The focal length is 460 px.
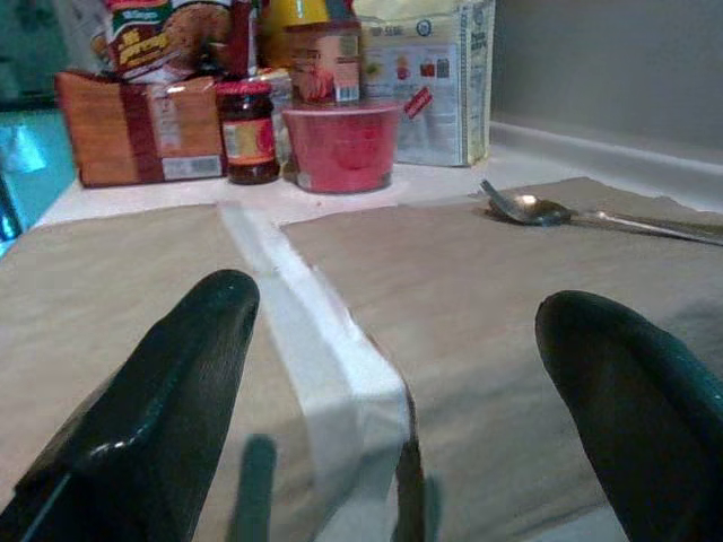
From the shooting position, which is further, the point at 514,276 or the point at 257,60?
the point at 257,60

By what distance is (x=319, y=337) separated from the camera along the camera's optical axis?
0.235 metres

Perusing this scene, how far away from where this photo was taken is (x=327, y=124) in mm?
434

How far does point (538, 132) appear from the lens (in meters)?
0.574

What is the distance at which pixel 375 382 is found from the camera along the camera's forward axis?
204 mm

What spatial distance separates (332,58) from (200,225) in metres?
0.217

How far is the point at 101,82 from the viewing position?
48.8 cm

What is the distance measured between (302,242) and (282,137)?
0.231 metres

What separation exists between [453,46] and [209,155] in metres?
0.302

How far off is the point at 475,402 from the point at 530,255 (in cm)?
13.5

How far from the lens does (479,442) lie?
230 mm

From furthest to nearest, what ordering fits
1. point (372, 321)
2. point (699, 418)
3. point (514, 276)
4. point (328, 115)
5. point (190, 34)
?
point (190, 34), point (328, 115), point (514, 276), point (372, 321), point (699, 418)

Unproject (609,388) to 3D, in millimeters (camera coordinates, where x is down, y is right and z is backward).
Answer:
(21, 43, -78)

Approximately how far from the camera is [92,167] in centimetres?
51.7

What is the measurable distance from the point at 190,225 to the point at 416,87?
1.010ft

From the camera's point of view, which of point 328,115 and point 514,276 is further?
point 328,115

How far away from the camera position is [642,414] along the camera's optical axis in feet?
0.230

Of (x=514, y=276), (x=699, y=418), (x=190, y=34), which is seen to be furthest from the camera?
(x=190, y=34)

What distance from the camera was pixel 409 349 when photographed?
0.224m

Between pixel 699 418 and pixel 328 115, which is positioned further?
pixel 328 115

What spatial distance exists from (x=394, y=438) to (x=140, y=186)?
17.97 inches

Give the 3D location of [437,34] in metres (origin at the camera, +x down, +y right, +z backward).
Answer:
(-0.254, 0.081, -0.487)

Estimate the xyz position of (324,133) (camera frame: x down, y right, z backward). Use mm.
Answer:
(-132, -36, -440)
